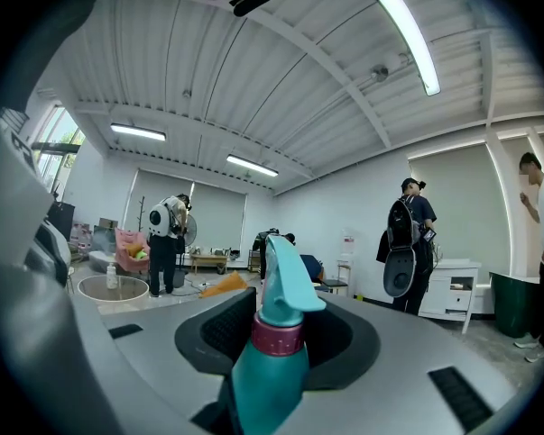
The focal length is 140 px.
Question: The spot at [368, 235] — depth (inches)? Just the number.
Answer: 84.6

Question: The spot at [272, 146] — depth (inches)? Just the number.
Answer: 104.1

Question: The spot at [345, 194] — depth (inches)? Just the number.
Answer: 107.7

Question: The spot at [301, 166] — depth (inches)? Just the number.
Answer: 125.3

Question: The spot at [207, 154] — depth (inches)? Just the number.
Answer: 122.3

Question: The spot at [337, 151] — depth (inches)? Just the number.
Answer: 100.2

